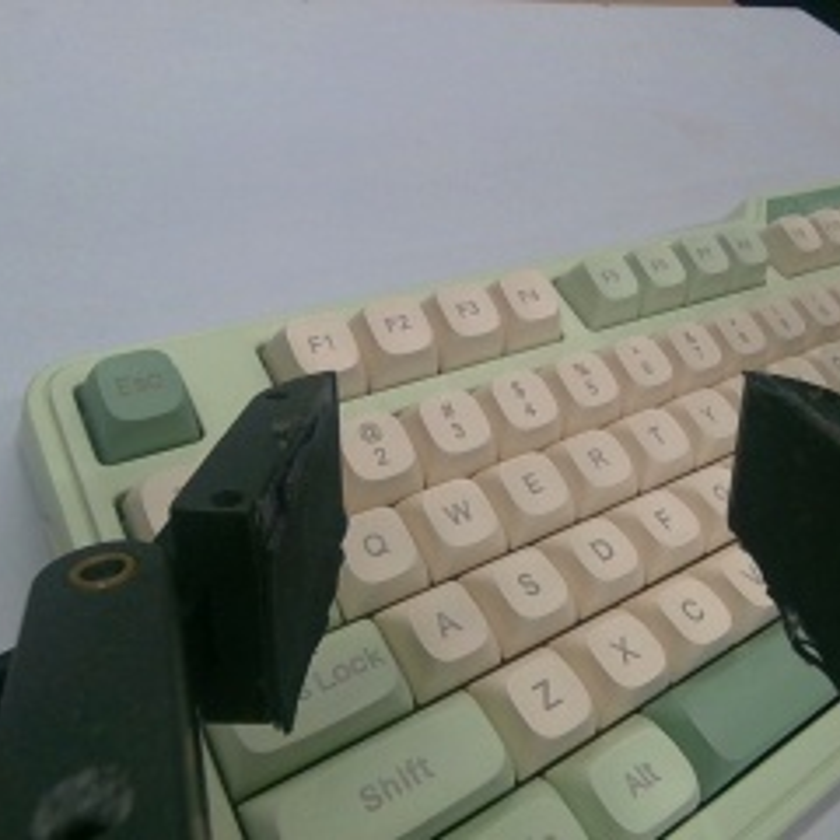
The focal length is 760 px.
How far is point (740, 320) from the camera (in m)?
0.210
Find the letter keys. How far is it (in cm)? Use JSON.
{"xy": [544, 586], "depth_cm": 14.3}
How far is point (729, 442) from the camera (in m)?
0.186
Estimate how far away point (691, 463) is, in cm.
18.0
